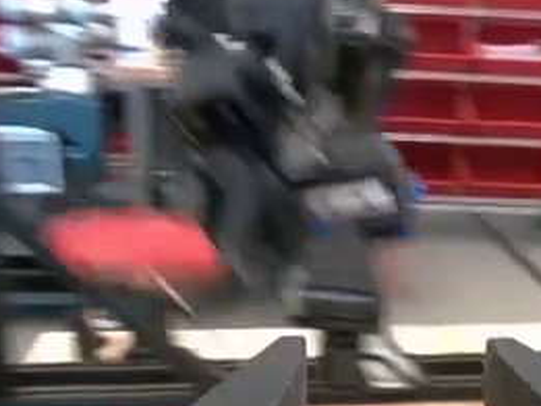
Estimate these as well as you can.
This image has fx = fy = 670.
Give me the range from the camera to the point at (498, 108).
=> About 3.484 m
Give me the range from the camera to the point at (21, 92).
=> About 2.350 m
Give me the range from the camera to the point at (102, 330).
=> About 0.824 m
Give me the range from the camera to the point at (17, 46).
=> About 2.411 m
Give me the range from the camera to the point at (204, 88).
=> About 0.349 m
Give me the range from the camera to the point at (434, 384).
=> About 0.714 m
